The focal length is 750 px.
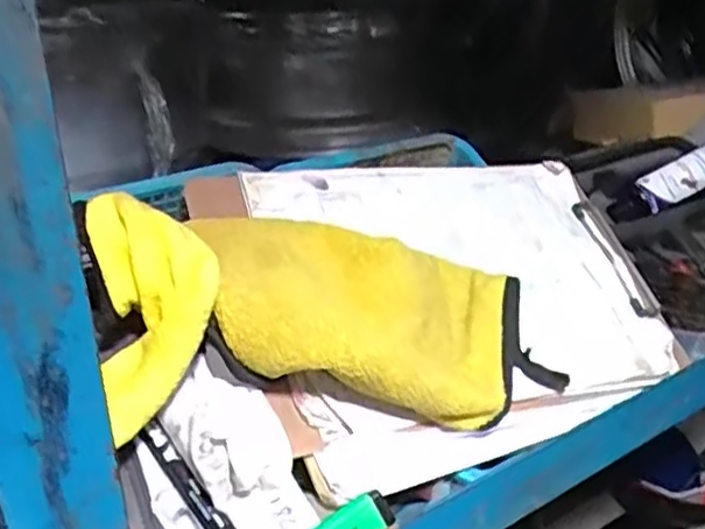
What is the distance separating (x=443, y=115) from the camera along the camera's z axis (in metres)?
1.496

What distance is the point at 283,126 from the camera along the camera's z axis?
1261 mm

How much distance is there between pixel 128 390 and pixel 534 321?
295 mm

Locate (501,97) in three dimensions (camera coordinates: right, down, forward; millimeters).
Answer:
(310, -347, 1548)

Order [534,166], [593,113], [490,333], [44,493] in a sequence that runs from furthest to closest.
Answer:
[593,113] > [534,166] > [490,333] > [44,493]

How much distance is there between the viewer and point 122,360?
41.5 cm

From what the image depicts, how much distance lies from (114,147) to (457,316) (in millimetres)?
490

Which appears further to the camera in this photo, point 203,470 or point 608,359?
point 608,359

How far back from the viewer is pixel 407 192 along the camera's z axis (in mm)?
608

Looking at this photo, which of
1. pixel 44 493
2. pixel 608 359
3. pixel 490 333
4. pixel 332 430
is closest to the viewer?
pixel 44 493

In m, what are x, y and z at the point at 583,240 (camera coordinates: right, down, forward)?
(0.198, -0.020, 0.639)

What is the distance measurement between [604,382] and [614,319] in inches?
2.61

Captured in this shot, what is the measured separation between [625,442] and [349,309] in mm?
245

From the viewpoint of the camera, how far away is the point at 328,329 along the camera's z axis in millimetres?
428

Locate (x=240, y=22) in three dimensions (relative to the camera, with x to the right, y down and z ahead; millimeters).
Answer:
(-182, -393, 1212)

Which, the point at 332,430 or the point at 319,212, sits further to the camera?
the point at 319,212

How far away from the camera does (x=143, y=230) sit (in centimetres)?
42.6

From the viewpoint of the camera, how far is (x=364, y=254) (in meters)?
0.472

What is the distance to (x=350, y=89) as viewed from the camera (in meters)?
1.318

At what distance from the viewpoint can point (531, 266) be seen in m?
0.603

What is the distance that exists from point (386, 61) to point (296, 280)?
1045 millimetres

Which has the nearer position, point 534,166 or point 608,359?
point 608,359

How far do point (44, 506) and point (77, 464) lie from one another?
1.9 cm
